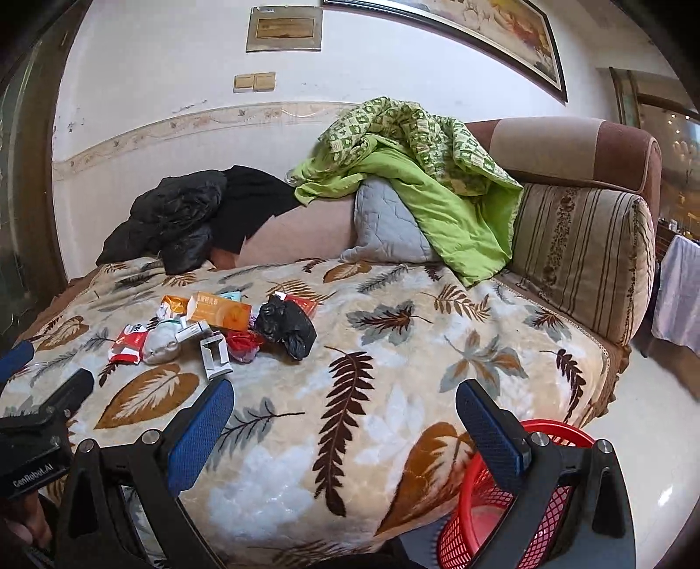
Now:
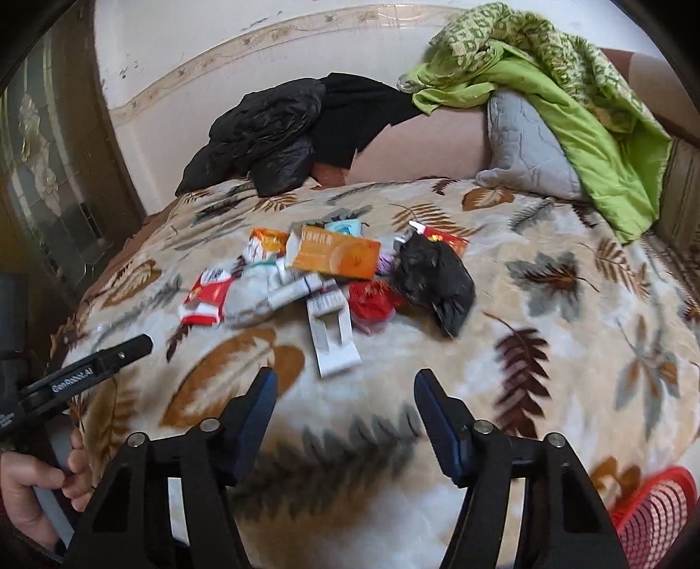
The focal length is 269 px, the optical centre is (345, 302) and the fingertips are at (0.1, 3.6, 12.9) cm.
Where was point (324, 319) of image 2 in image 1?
[210, 349]
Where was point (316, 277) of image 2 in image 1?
[206, 324]
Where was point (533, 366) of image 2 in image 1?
[360, 373]
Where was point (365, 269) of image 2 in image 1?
[241, 324]
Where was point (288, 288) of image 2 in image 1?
[188, 329]
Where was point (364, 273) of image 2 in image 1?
[239, 327]
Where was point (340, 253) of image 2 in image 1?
[223, 312]
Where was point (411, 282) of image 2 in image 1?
[267, 327]
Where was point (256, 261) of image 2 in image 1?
[165, 319]
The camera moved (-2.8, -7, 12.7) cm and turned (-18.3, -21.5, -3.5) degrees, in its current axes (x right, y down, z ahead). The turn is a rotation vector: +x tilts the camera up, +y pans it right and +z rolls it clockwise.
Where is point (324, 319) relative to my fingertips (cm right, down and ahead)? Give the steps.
Same point in image 1: (210, 349)
Lens distortion: too large to triangulate
Depth ≈ 22.7 cm
Right of the camera = (x − centre x) × depth / focal length = (324 − 345) × 22.7 / 269 = -1.8 cm
Down from the camera = (y − centre y) × depth / focal length = (319 − 302) × 22.7 / 269 = 1.4 cm
From the fingertips = (right, down, depth) − fingertips = (-1.8, 1.4, 22.7) − (0.1, 3.6, 12.9) = (-1.9, -2.2, 9.8) cm
Between the fingers? no
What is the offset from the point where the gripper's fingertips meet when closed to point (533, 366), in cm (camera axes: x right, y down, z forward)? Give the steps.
Same point in image 1: (360, 373)
Lens distortion: too large to triangulate
Depth ≈ 19.8 cm
Right of the camera ≈ 17.3 cm
Down from the camera ≈ 5.8 cm
From the fingertips = (right, down, depth) − fingertips = (17.3, 5.8, 19.8) − (0.1, 3.6, 12.9) = (17.2, 2.2, 6.9) cm
Between the fingers? no
